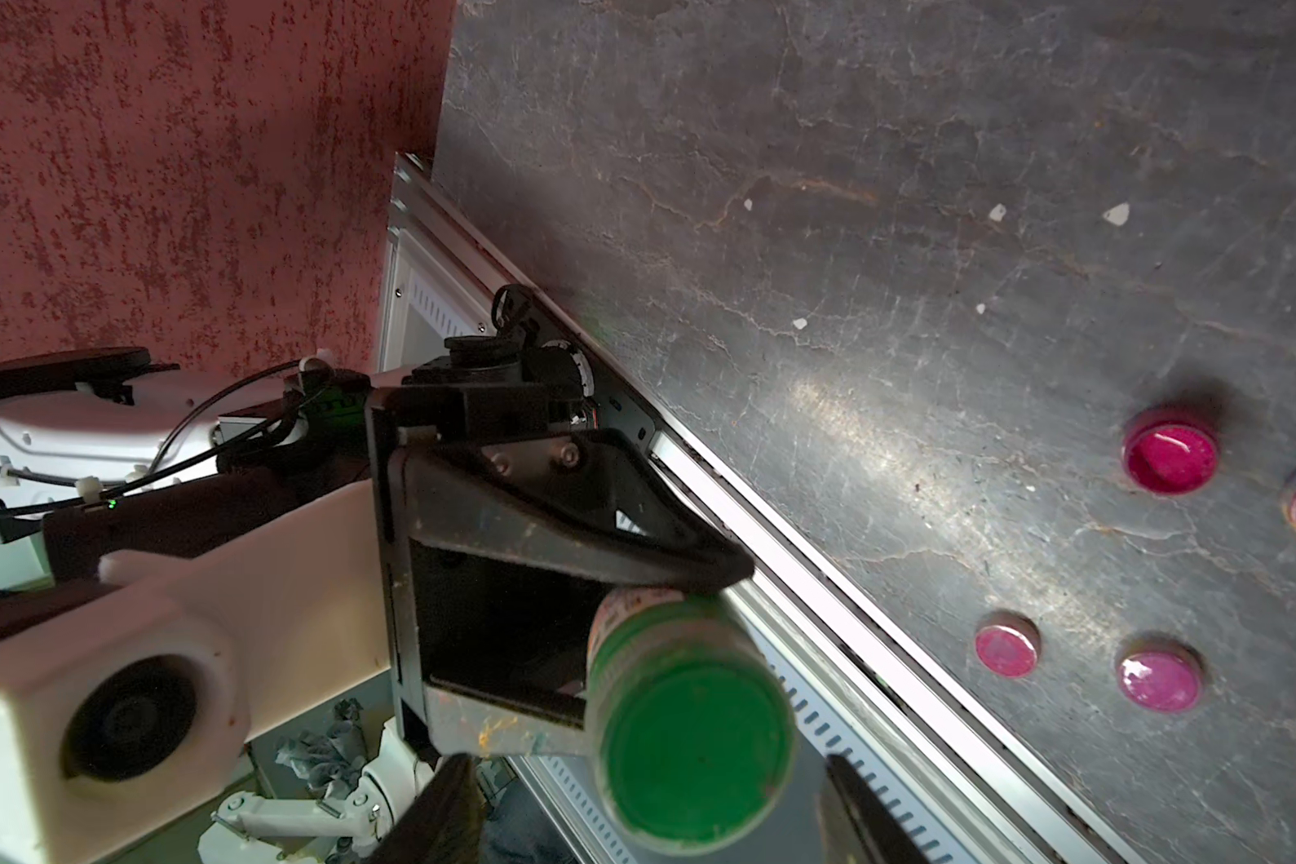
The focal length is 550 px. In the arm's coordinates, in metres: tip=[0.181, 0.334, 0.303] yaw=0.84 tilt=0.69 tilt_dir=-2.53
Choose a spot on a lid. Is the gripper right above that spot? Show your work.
Lid: at (1006, 649)
Where the gripper would land: (655, 792)
Error right in the picture ≈ 0.034 m
Error up in the picture ≈ -0.109 m, after correcting for the viewing angle (in raw pixels, the point is above the landing spot)
Picture right, in the arm's axes = (cos(yaw), sin(yaw)) = (cos(0.84), sin(0.84)) = (0.667, 0.745)
Picture up, in the arm's axes = (-sin(yaw), cos(yaw)) = (-0.745, 0.667)
Move = error right × picture right + error up × picture up = 0.034 × (0.667, 0.745) + (-0.109) × (-0.745, 0.667) = (0.104, -0.047) m
Target = tip + move = (0.181, 0.334) + (0.104, -0.047) = (0.285, 0.287) m
Length of the move = √(0.104² + (-0.047)²) = 0.114 m
Lined up (within 0.02 m)? 0.114 ≥ 0.02, so no
